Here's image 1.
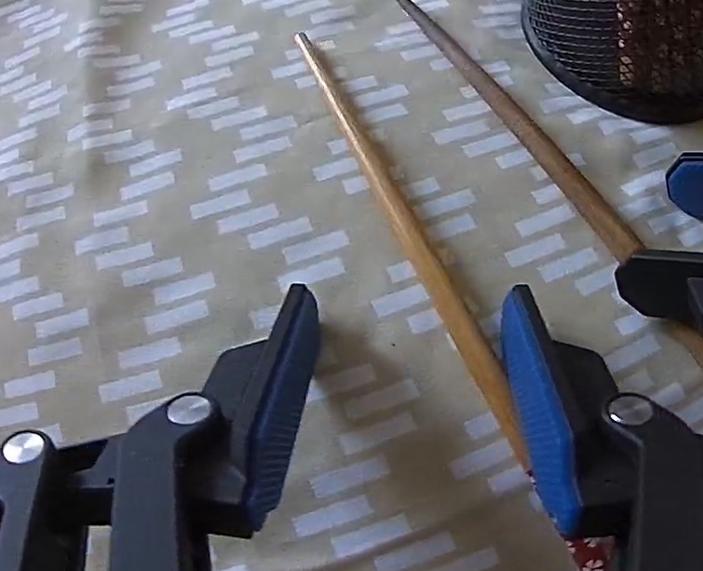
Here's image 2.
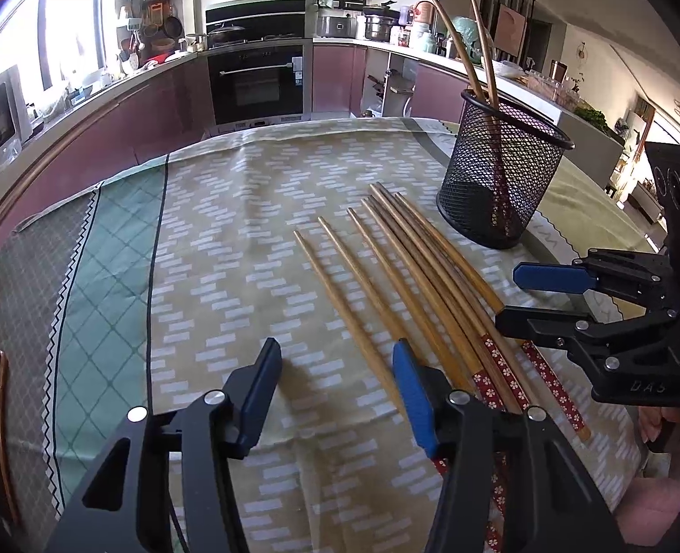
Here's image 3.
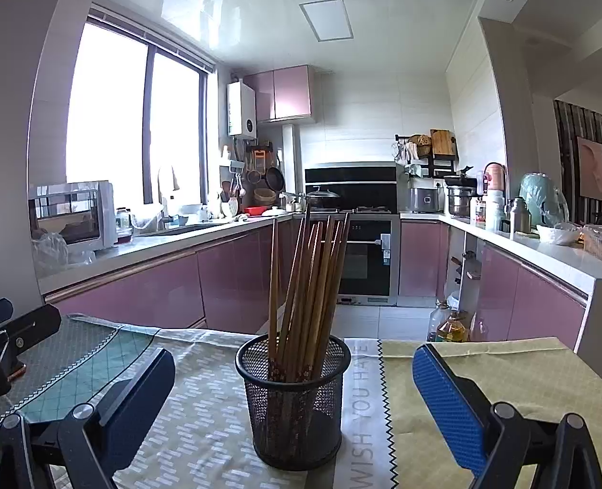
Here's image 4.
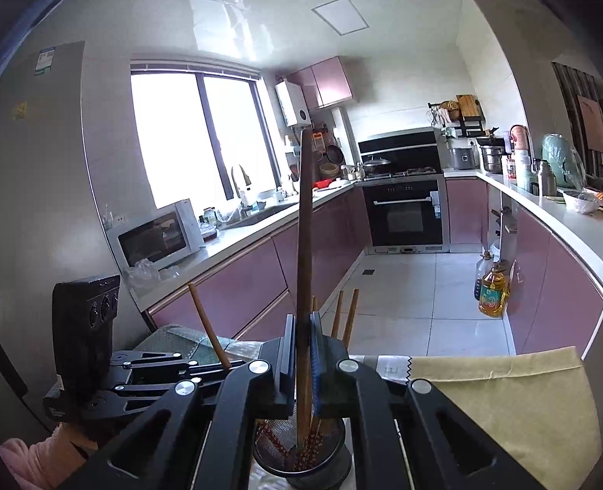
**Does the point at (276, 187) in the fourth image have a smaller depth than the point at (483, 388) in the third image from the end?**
No.

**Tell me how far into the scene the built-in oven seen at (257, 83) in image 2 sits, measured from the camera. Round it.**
170 centimetres.

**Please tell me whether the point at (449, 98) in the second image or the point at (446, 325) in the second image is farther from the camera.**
The point at (449, 98) in the second image.

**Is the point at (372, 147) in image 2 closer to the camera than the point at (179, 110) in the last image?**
Yes.

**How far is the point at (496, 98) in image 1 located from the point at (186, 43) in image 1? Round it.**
10 centimetres.

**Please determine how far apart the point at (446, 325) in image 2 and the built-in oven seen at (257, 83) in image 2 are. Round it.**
231 centimetres.

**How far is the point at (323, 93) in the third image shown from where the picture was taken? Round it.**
275 centimetres.

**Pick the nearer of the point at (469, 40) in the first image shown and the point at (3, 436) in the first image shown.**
The point at (3, 436) in the first image shown.

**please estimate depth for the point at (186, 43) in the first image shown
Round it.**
17 centimetres.

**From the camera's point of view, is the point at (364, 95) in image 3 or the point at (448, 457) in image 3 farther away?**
The point at (364, 95) in image 3.

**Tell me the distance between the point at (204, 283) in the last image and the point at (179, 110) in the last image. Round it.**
141 centimetres.

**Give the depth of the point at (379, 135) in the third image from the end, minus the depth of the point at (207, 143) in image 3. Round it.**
-209 centimetres.

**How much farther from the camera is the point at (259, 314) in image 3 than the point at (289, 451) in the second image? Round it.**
179 centimetres.

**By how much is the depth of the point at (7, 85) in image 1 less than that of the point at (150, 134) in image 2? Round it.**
68 centimetres.

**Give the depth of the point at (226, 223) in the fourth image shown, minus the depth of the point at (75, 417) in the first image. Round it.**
140 centimetres.

